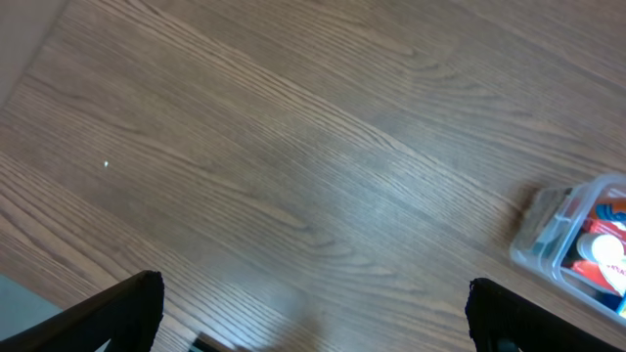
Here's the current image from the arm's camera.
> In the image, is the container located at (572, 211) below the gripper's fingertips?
no
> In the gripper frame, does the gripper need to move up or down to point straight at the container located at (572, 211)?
down
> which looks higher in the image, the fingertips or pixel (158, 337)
the fingertips
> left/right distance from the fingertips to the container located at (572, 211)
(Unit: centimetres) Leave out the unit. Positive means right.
+28.2
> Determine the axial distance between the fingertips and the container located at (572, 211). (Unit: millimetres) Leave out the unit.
221
